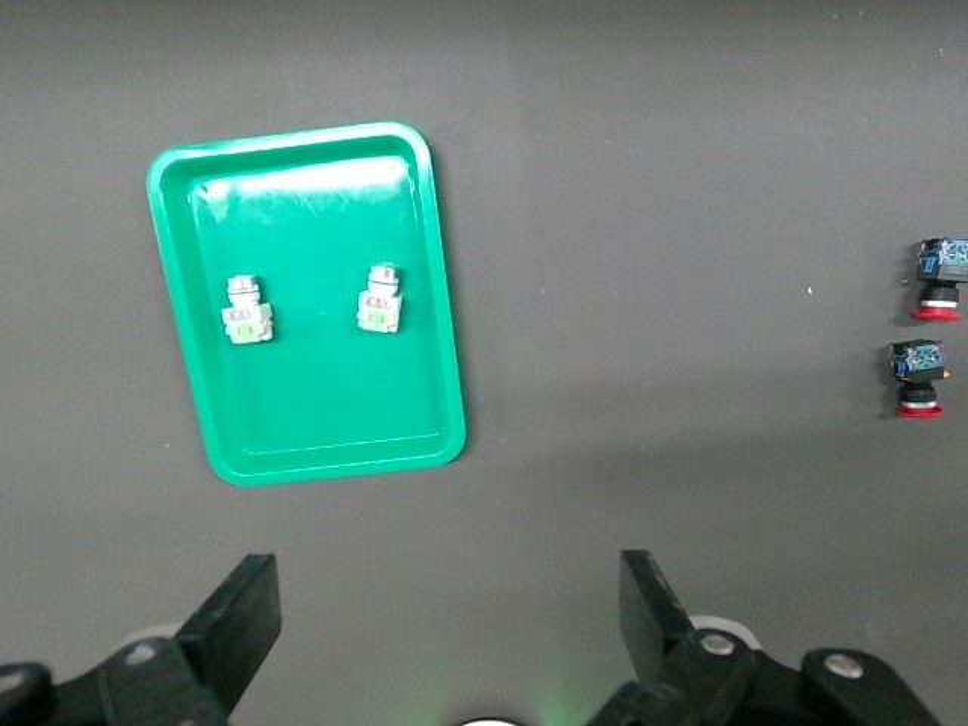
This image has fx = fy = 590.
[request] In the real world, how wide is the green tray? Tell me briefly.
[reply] roughly 0.261 m
